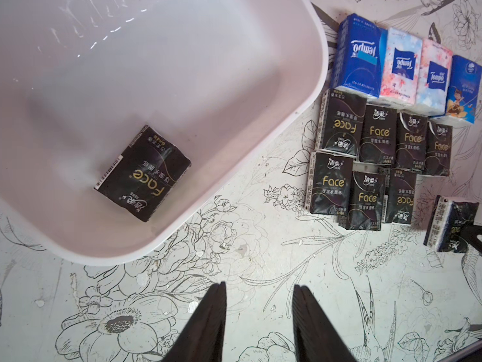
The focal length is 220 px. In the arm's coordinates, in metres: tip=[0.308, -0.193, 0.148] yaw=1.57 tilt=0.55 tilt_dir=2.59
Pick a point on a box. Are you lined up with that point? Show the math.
Box: pixel (360, 53)
Going straight down, the gripper lands at: (220, 224)
Error right in the picture ≈ 0.141 m
Error up in the picture ≈ 0.166 m
Picture right, in the arm's axes = (cos(yaw), sin(yaw)) = (cos(1.57), sin(1.57)) = (0.001, 1.000)
Picture up, in the arm's axes = (-sin(yaw), cos(yaw)) = (-1.000, 0.001)
Move = error right × picture right + error up × picture up = 0.141 × (0.001, 1.000) + 0.166 × (-1.000, 0.001) = (-0.166, 0.141) m
Goal = tip + move = (0.308, -0.193) + (-0.166, 0.141) = (0.142, -0.052) m
Length of the move = √((-0.166)² + 0.141²) = 0.218 m
Lined up (within 0.02 m)? 0.218 ≥ 0.02, so no
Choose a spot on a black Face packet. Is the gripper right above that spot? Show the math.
Black Face packet: pixel (341, 118)
Going straight down, the gripper lands at: (220, 224)
Error right in the picture ≈ 0.124 m
Error up in the picture ≈ 0.104 m
Picture right, in the arm's axes = (cos(yaw), sin(yaw)) = (cos(1.57), sin(1.57)) = (0.001, 1.000)
Picture up, in the arm's axes = (-sin(yaw), cos(yaw)) = (-1.000, 0.001)
Move = error right × picture right + error up × picture up = 0.124 × (0.001, 1.000) + 0.104 × (-1.000, 0.001) = (-0.104, 0.124) m
Goal = tip + move = (0.308, -0.193) + (-0.104, 0.124) = (0.204, -0.069) m
Length of the move = √((-0.104)² + 0.124²) = 0.162 m
Lined up (within 0.02 m)? 0.162 ≥ 0.02, so no
